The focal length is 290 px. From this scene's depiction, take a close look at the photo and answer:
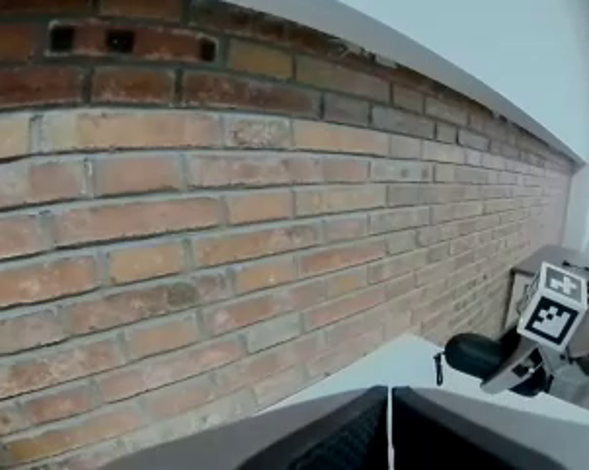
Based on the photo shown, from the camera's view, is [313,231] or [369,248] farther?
[369,248]

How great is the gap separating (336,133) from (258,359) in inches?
17.75

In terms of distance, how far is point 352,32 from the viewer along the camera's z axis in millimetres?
427

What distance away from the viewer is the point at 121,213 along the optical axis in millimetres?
394

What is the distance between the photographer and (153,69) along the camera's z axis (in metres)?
0.377

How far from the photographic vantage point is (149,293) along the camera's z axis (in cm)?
42.6

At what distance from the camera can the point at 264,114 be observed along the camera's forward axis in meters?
0.471

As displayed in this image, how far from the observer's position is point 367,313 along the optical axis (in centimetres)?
67.5

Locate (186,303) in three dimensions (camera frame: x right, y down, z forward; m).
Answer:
(-0.169, 0.103, 0.457)

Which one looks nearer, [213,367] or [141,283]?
[141,283]

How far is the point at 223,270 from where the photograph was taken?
48.2cm

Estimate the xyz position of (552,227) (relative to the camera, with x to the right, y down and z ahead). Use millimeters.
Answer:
(1921, -81, 1669)

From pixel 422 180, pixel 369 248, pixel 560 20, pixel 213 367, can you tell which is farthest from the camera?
pixel 560 20

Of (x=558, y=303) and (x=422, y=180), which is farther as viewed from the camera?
(x=422, y=180)

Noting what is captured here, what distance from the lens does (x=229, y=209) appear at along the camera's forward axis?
472mm

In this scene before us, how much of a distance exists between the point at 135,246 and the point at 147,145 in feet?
0.448

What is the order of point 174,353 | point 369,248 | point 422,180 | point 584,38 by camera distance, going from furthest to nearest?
1. point 584,38
2. point 422,180
3. point 369,248
4. point 174,353

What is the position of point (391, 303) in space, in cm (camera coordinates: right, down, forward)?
(24.4, 17.9, 71.8)

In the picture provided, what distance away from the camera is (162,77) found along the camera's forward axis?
38.6 centimetres

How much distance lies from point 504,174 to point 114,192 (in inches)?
49.21

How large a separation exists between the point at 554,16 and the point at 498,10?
30.70 inches

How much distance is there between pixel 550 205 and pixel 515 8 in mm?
1538

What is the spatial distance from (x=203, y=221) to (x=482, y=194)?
36.53 inches
